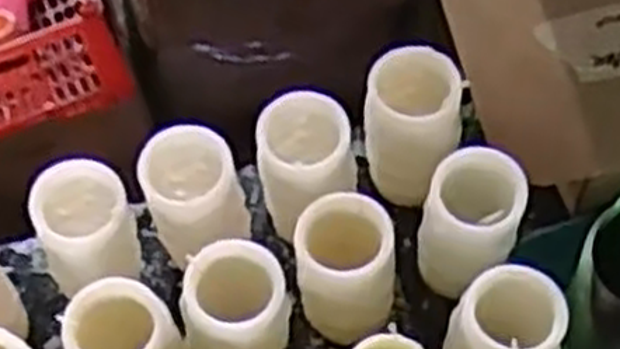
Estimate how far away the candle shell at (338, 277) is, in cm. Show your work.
Endpoints: (341, 191), (349, 344)
True size ≈ 9.4 cm
Apparent size = √((349 − 341)² + (344 − 191)²) = 153 px
Focal length ≈ 1090 px
Depth = focal length × true size / apparent size = 1090 × 9.4 / 153 = 67.0 cm
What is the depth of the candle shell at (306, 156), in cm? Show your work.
Endpoints: (291, 91), (291, 241)
True size ≈ 9.7 cm
Apparent size = 241 − 91 = 150 px
Depth = focal length × true size / apparent size = 1090 × 9.7 / 150 = 70.5 cm
